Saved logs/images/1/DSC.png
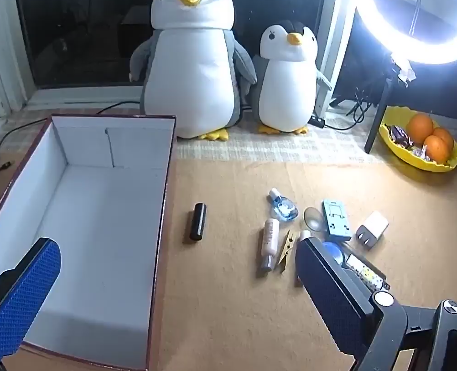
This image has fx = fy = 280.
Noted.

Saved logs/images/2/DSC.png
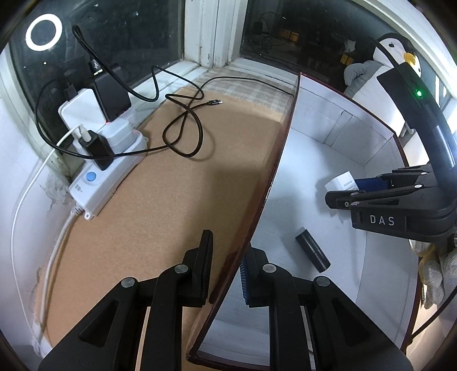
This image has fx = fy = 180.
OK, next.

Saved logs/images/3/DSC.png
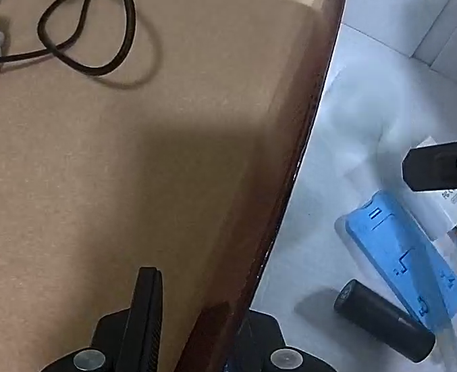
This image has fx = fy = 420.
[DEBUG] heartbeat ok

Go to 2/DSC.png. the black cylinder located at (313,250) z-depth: 164 mm.
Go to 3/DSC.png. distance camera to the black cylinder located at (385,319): 169 mm.
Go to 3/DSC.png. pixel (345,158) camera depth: 222 mm.
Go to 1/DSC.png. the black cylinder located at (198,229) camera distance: 358 mm.
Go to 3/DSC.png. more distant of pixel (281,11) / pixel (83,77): Pixel (281,11).
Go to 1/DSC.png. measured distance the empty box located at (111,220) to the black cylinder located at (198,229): 119 mm.
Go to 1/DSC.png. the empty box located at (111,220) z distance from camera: 357 mm.
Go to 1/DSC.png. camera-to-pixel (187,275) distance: 326 mm.
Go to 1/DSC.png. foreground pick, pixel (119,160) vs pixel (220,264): Pixel (220,264).
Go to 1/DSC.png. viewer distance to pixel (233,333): 286 mm.
